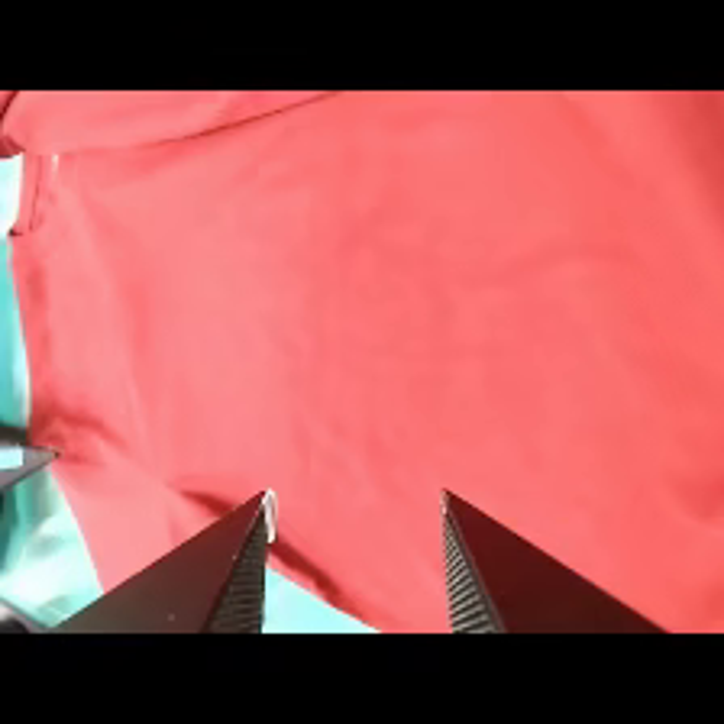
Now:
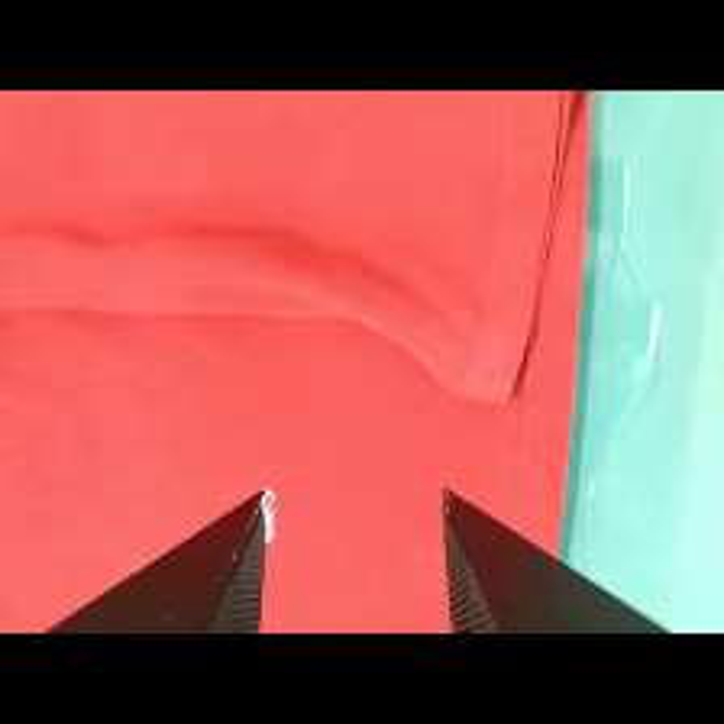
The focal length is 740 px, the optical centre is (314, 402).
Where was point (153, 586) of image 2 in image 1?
on the gripper
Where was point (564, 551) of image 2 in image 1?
out of view
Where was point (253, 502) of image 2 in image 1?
on the gripper
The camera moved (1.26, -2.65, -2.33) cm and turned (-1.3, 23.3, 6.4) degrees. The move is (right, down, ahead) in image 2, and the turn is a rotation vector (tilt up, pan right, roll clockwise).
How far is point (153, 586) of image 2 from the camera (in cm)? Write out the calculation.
Match in image 1: it moves with the camera, so can't triangulate
Estimated depth ≈ 11.8 cm
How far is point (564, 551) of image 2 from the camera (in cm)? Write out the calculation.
Match in image 1: out of view, so can't triangulate
Estimated depth ≈ 31.9 cm
